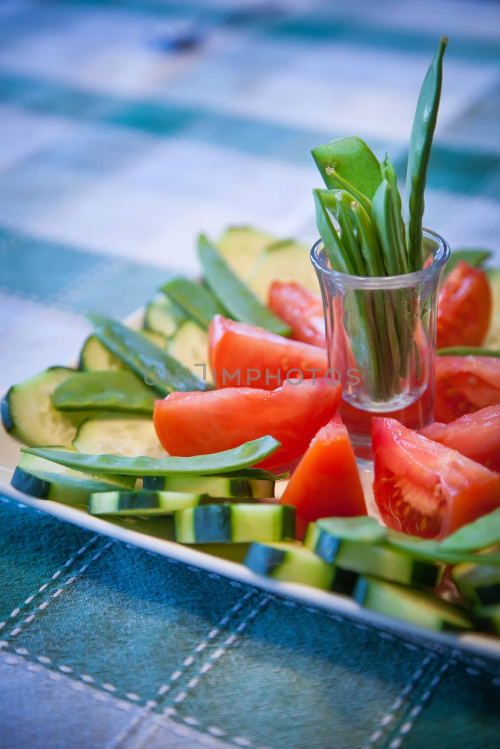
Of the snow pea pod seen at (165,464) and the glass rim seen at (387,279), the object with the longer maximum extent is the snow pea pod.
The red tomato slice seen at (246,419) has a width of 2.9 centimetres.
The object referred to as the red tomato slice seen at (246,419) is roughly 6.7 centimetres long.
